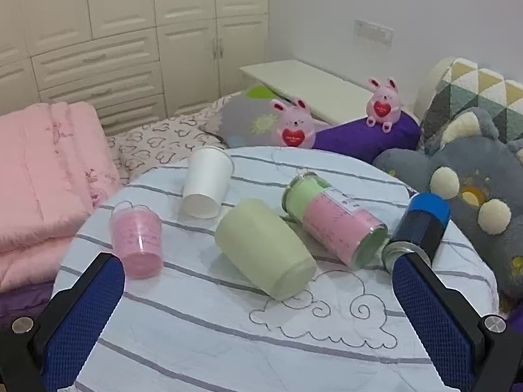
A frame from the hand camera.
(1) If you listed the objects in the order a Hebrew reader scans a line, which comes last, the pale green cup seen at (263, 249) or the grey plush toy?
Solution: The pale green cup
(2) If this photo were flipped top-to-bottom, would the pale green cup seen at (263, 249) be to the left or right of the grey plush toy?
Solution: Left
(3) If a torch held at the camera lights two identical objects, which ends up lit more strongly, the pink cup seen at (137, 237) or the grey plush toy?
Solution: The pink cup
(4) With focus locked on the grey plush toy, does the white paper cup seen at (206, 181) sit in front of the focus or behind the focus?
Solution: In front of the focus
